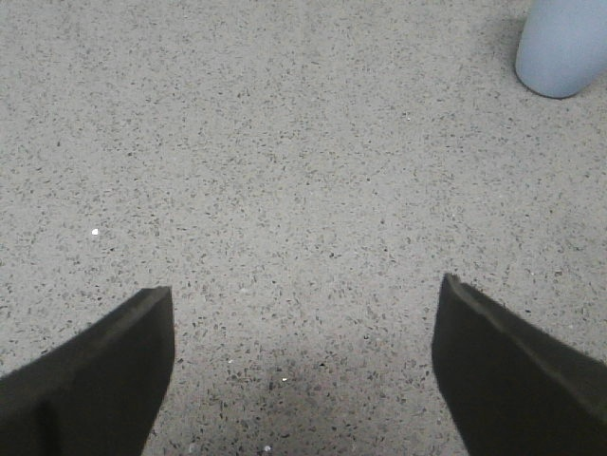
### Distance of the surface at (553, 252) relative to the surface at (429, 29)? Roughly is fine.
21 centimetres.

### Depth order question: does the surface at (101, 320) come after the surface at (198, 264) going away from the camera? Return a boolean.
False

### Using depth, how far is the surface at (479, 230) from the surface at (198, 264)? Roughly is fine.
18 centimetres.

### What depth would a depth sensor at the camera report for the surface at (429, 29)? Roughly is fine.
39 centimetres.

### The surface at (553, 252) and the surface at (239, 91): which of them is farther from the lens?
The surface at (239, 91).

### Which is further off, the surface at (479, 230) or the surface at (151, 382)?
The surface at (479, 230).

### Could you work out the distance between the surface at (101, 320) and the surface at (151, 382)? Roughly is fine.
2 centimetres.

